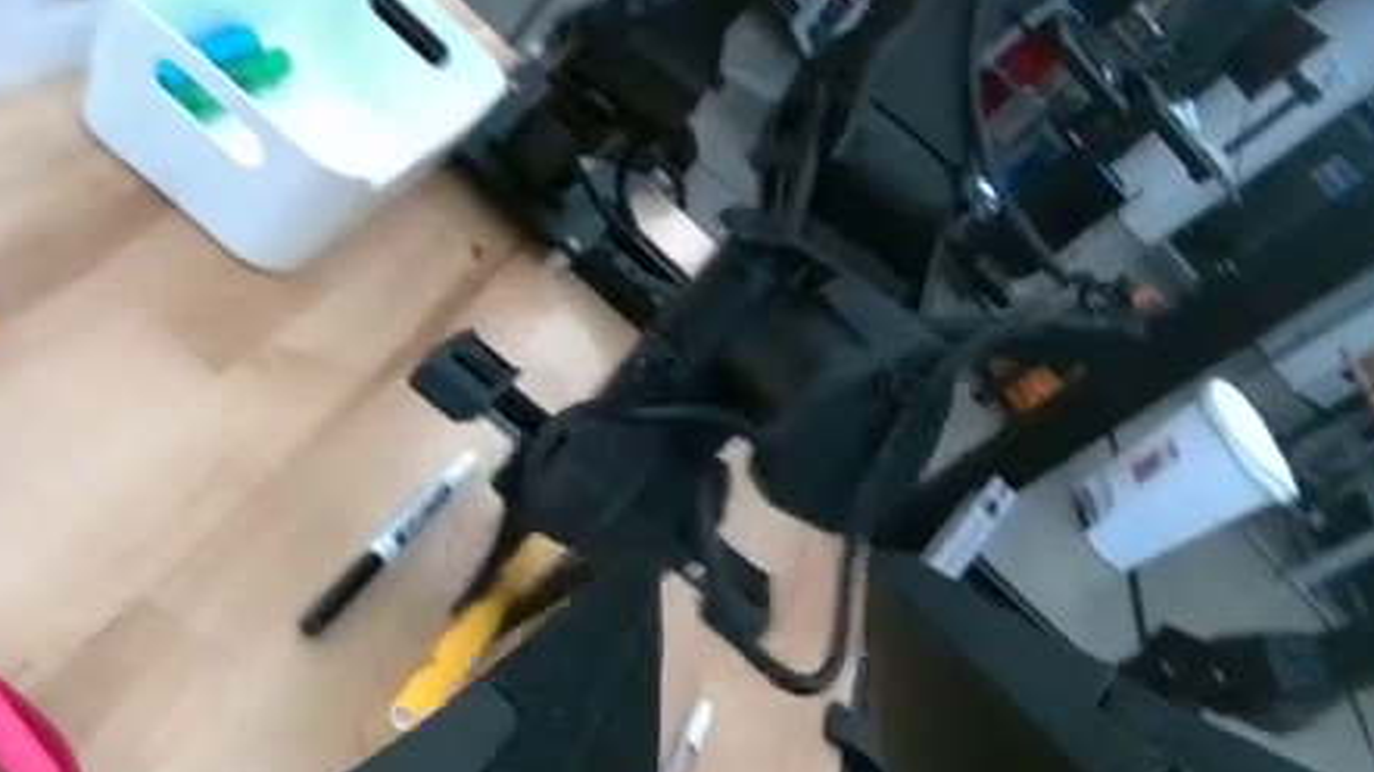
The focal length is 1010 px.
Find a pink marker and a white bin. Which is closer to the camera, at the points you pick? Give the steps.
Pink marker: at (17, 733), depth ≈ 30.5 cm
White bin: at (1201, 477), depth ≈ 317.1 cm
Comparison: 30.5 < 317.1
Closer to the camera: pink marker
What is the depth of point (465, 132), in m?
0.582
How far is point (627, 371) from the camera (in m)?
0.398
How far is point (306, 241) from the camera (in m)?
0.479
